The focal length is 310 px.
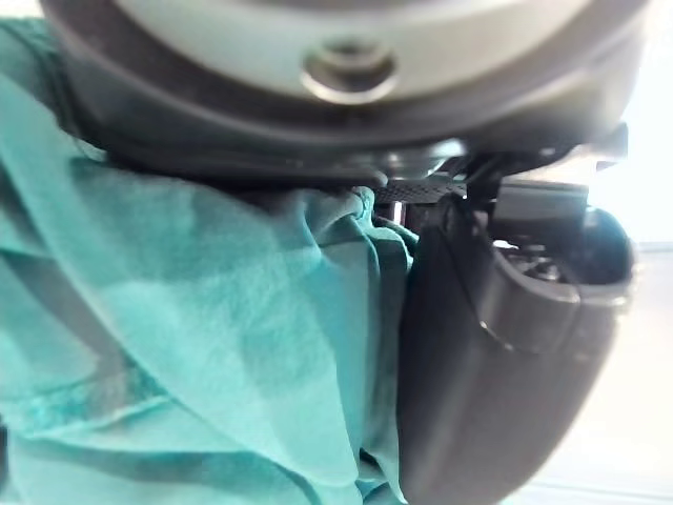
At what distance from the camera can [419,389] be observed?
66 millimetres

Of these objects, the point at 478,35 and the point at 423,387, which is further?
the point at 423,387

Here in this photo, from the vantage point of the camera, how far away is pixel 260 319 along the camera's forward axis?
63 mm

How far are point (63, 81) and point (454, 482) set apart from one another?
4.14 inches

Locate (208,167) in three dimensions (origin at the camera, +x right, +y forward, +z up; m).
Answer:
(-0.029, 0.063, 0.021)

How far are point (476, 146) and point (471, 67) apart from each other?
0.53 inches

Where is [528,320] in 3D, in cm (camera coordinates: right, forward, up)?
(2.8, 4.9, -0.8)

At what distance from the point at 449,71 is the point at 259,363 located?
2.42 inches

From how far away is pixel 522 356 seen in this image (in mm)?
52

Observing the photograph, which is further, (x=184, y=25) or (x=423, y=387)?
(x=423, y=387)

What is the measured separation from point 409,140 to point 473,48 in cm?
1.5

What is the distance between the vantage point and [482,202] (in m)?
0.06

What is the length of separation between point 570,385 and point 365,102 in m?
0.06

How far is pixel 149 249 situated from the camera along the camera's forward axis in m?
0.06

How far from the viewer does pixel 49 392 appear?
58mm

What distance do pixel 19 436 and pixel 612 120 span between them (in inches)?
4.83

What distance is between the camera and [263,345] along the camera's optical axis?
0.06 meters

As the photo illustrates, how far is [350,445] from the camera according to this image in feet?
0.24

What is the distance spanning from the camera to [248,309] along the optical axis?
6.2 cm

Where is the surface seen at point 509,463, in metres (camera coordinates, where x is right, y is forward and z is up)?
(0.033, 0.065, -0.040)
